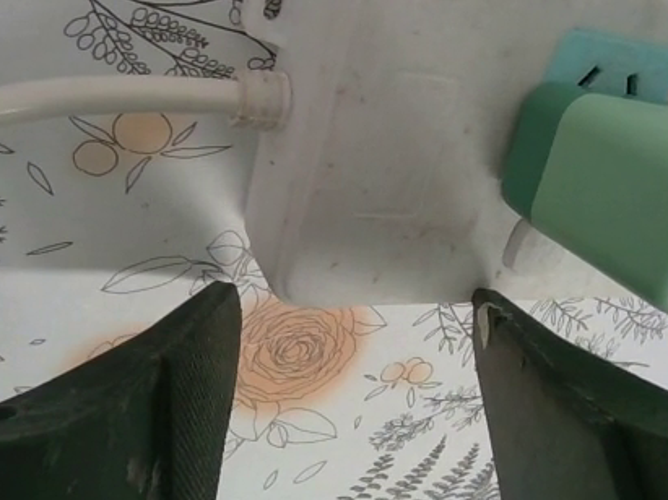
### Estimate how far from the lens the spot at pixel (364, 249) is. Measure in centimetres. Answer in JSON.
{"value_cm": 12.8}

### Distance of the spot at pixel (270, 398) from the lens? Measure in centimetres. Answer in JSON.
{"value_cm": 18.8}

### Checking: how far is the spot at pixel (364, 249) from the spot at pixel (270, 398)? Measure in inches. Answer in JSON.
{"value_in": 3.1}

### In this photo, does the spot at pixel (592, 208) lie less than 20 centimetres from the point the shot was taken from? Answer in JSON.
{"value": true}

